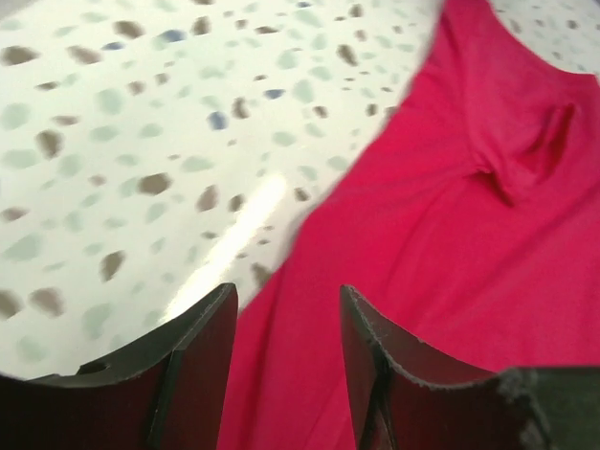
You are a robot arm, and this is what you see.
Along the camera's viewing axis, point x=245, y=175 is 0.29 m out.
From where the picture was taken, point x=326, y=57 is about 0.35 m away.
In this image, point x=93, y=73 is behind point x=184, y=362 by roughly 0.19 m.
